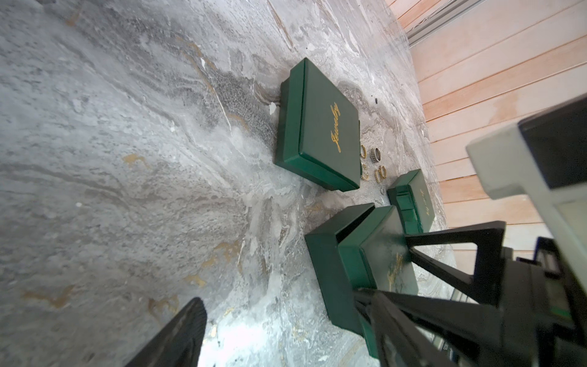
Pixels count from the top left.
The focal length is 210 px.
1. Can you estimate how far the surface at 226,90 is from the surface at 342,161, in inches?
4.2 in
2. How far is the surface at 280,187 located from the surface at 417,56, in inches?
29.5 in
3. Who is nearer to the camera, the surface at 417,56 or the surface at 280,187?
the surface at 280,187
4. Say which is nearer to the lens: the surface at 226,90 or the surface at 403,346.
the surface at 403,346
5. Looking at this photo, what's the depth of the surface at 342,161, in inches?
7.0 in
